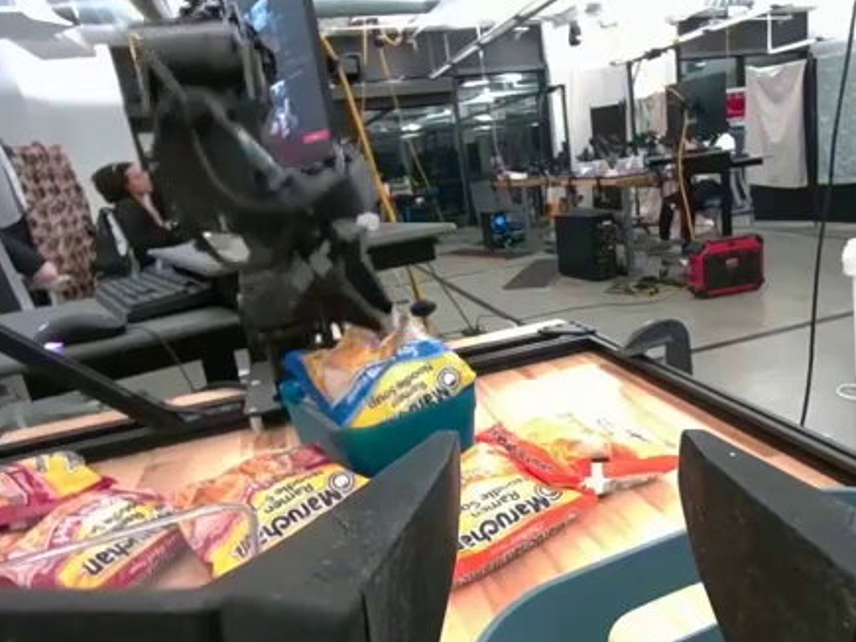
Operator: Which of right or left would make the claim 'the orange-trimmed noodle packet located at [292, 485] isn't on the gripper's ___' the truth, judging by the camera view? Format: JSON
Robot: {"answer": "right"}
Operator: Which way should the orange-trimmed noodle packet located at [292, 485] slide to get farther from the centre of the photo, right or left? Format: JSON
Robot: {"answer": "left"}
